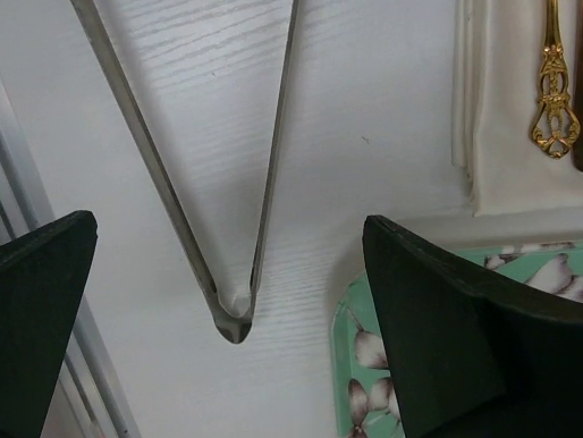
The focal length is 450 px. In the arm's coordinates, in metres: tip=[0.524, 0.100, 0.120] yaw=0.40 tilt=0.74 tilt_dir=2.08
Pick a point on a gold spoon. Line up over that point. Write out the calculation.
Gold spoon: pixel (556, 125)
Where the gripper would land: (250, 178)
Error right in the image ≈ 0.149 m
Error up in the image ≈ 0.031 m
Image right, in the arm's axes = (cos(yaw), sin(yaw)) = (cos(0.40), sin(0.40)) = (0.921, 0.389)
Image up, in the arm's axes = (-sin(yaw), cos(yaw)) = (-0.389, 0.921)
Move = error right · image right + error up · image up = 0.149 · (0.921, 0.389) + 0.031 · (-0.389, 0.921) = (0.125, 0.087) m
New position = tip + move = (0.524, 0.100) + (0.125, 0.087) = (0.649, 0.187) m
Distance to move = √(0.125² + 0.087²) = 0.152 m
Lined up before the move (within 0.02 m)? 0.152 ≥ 0.02, so no
